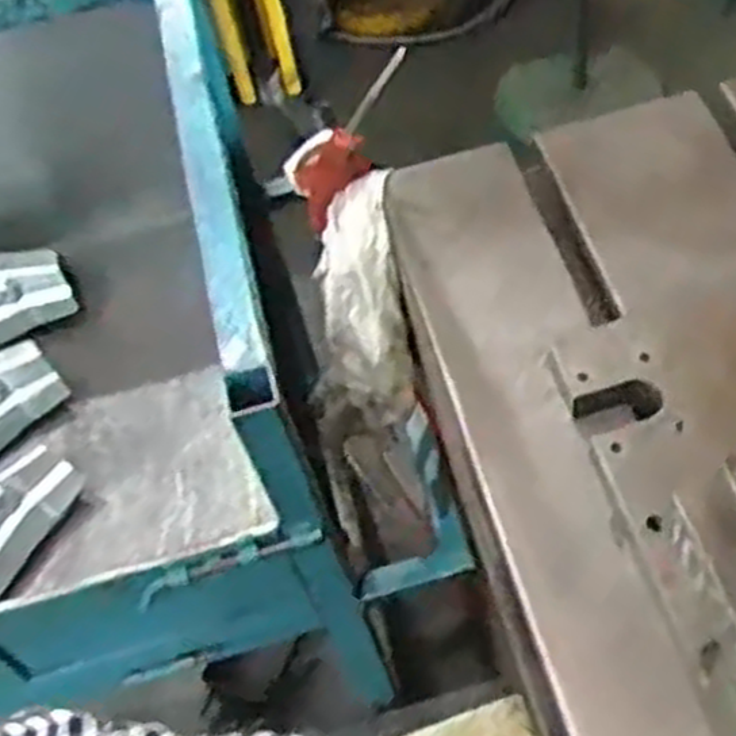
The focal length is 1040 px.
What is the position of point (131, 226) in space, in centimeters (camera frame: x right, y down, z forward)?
(-32.6, -19.8, 147.9)

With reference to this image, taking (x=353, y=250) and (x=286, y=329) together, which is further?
(x=286, y=329)

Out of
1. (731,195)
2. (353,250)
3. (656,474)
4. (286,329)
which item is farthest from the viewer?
(286,329)

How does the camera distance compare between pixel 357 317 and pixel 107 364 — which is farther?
pixel 107 364

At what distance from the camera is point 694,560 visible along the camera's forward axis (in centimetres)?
51.7

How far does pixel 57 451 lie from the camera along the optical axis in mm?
1243

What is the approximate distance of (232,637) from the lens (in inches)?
43.81

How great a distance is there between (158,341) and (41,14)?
42.0cm

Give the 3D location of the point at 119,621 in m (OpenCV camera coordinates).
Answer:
(-0.228, 0.234, 0.998)

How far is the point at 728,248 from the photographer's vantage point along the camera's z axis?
30.42 inches

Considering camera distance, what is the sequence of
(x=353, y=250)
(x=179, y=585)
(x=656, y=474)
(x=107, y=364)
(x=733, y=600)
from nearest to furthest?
(x=733, y=600) < (x=656, y=474) < (x=353, y=250) < (x=179, y=585) < (x=107, y=364)

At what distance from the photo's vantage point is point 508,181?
83.5cm

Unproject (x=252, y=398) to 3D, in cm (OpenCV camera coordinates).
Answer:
(-8.6, 2.2, 79.4)

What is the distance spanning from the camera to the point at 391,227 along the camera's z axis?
2.695ft

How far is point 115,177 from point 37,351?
0.255m

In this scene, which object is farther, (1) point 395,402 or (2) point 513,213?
(1) point 395,402

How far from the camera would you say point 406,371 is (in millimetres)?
908

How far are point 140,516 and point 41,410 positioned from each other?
18.0 centimetres

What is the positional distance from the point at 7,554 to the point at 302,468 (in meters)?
0.473

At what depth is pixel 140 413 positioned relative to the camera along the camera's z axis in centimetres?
126.1

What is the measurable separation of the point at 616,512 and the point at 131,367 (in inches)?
33.92

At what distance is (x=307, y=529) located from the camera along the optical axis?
0.956 metres

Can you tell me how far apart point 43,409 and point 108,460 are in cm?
11.0
